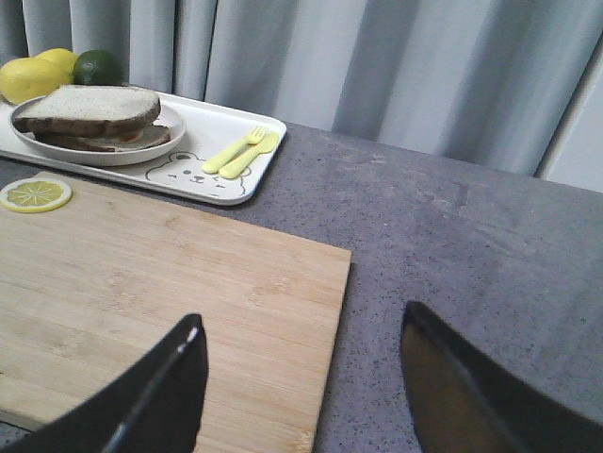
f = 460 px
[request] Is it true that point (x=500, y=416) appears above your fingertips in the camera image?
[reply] no
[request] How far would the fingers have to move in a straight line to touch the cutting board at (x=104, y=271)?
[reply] 295 mm
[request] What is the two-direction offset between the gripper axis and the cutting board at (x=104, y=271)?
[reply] left 157 mm, then down 99 mm
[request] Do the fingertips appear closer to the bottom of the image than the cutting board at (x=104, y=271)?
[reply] yes
